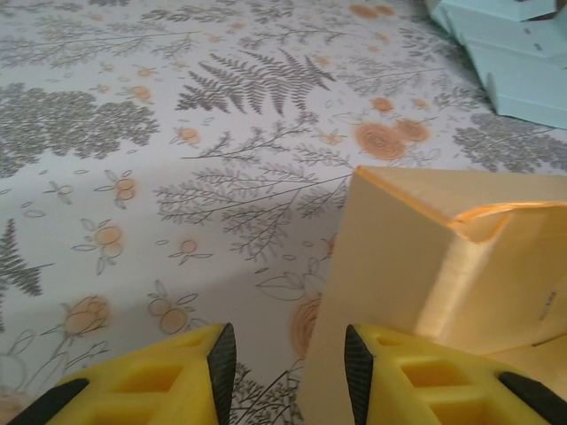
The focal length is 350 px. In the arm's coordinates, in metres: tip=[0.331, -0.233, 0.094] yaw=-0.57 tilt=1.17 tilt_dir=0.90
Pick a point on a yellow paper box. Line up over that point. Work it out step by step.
Yellow paper box: at (449, 257)
Spot straight below the gripper: (255, 402)
Error right in the image: about 0.026 m
Error up in the image: about 0.006 m
Image right, in the arm's axes = (cos(yaw), sin(yaw)) = (cos(-0.57), sin(-0.57)) = (0.842, -0.540)
Image up, in the arm's axes = (-sin(yaw), cos(yaw)) = (0.540, 0.842)
Move = error right * image right + error up * image up = 0.026 * (0.842, -0.540) + 0.006 * (0.540, 0.842) = (0.025, -0.009) m
Goal = tip + move = (0.331, -0.233) + (0.025, -0.009) = (0.356, -0.242) m
Length of the move = sqrt(0.025^2 + (-0.009)^2) = 0.027 m
Lined up before moving (within 0.02 m)? 0.027 >= 0.02, so no
